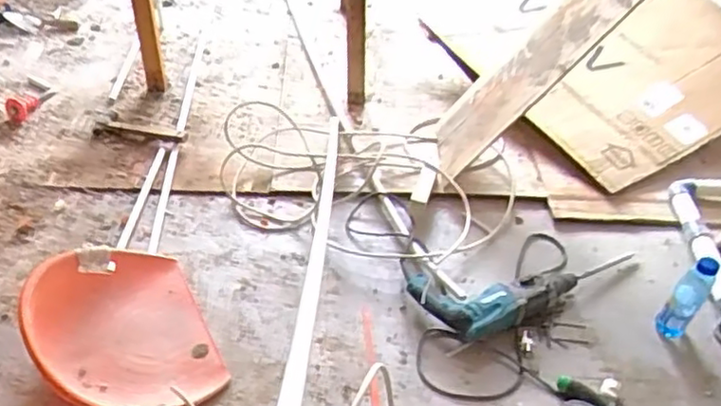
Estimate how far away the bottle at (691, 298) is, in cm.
148.9
